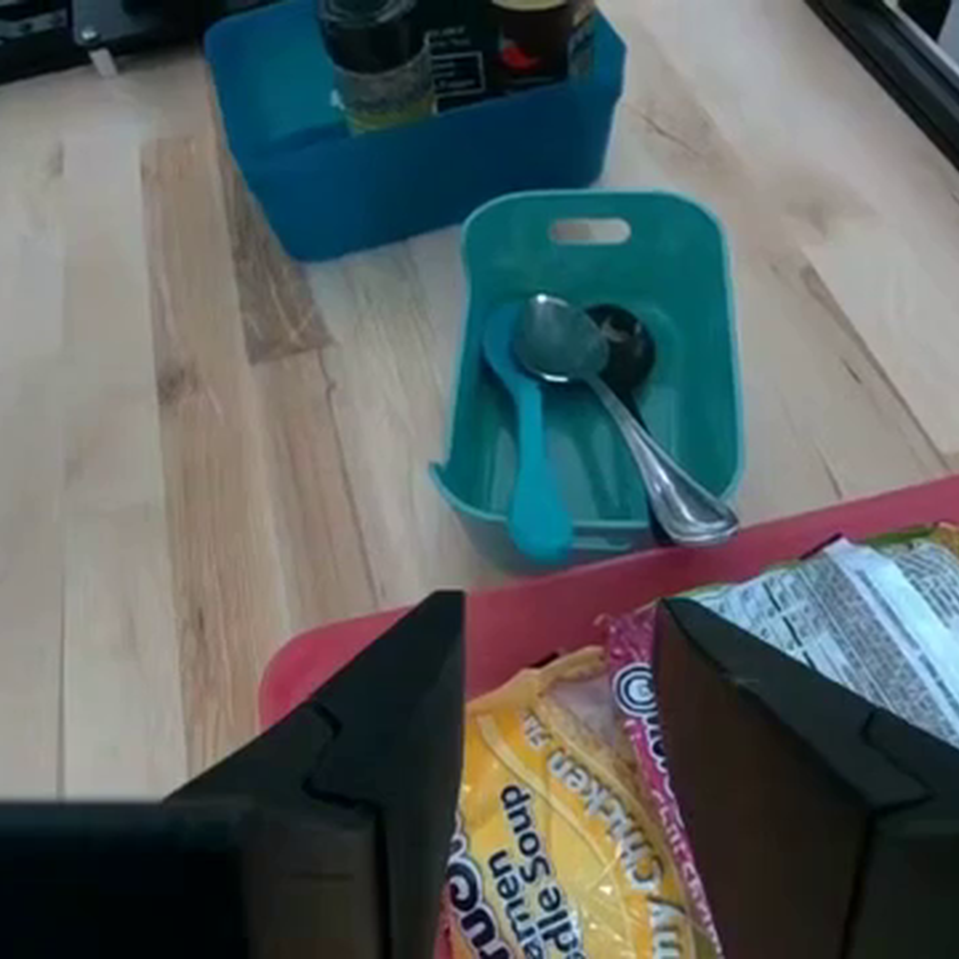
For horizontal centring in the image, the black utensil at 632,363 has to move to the left.
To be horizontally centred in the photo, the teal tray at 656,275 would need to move left.
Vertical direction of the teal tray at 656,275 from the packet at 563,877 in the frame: up
